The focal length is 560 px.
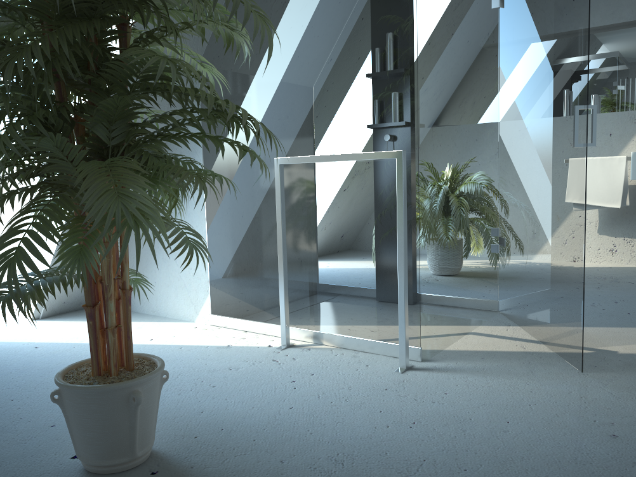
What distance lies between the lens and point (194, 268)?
305 cm

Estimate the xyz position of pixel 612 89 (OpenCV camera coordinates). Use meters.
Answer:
(2.40, -1.21, 4.58)

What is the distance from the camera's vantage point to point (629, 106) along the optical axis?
4.52 meters

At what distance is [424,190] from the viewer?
3314 millimetres

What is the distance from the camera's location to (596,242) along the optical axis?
15.3ft

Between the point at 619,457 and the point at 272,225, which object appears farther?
the point at 272,225

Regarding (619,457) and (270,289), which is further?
(270,289)

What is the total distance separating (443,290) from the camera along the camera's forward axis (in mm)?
3311

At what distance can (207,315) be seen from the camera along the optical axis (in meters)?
3.03

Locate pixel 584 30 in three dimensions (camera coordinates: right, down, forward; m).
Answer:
(0.96, -0.75, 2.04)

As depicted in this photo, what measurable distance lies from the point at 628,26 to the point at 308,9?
329 cm

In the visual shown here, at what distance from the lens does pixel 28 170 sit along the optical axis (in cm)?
143

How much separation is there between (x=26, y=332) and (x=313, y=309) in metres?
1.59

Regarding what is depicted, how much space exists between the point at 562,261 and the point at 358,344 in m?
0.92

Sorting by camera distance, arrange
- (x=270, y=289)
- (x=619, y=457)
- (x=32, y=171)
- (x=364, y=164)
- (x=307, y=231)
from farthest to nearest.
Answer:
(x=270, y=289), (x=307, y=231), (x=364, y=164), (x=619, y=457), (x=32, y=171)

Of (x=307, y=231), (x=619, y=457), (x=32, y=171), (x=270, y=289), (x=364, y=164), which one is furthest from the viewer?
(x=270, y=289)

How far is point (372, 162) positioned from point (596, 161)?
2853 mm

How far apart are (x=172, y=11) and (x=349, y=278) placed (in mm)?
1307

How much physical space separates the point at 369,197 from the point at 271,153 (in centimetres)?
57

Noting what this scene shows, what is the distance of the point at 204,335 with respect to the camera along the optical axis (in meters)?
2.83

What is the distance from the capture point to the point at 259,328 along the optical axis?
2.81 metres

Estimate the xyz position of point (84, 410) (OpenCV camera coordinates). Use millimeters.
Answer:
(-597, 438, 1438)

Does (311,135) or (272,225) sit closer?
(311,135)
